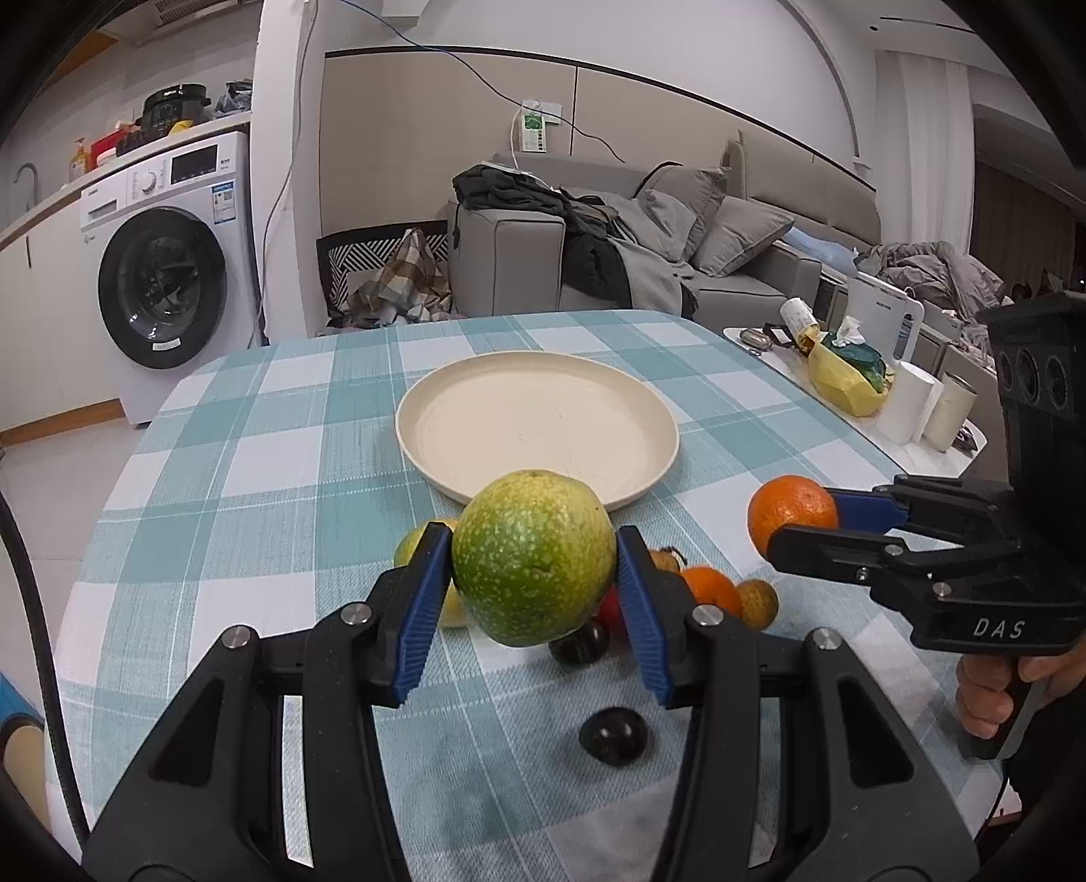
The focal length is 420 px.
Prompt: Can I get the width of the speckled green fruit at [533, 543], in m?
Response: 0.04

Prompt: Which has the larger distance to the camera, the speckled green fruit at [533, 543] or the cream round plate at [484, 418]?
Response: cream round plate

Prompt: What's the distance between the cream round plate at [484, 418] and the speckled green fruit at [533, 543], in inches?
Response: 9

